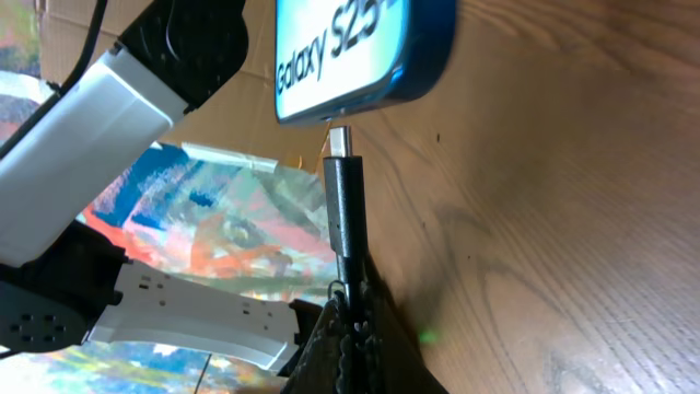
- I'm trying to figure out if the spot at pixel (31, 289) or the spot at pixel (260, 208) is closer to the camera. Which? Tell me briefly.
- It looks like the spot at pixel (31, 289) is nearer.
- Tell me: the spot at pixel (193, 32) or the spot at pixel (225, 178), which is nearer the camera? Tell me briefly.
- Going with the spot at pixel (193, 32).
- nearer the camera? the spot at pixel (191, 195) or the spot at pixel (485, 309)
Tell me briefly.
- That's the spot at pixel (485, 309).
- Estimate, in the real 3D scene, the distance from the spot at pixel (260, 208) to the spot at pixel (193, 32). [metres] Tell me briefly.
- About 0.828 m.
